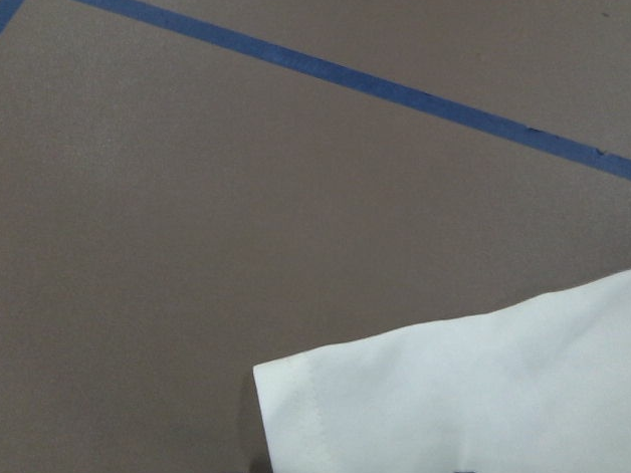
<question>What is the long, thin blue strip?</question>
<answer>Blue tape</answer>
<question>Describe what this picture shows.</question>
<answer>A piece of white fabric lies on a plain brown surface that has strips of blue tape on it.</answer>
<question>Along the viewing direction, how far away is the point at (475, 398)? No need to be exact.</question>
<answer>around 161 mm</answer>
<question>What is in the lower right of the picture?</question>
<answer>A piece of white cloth</answer>
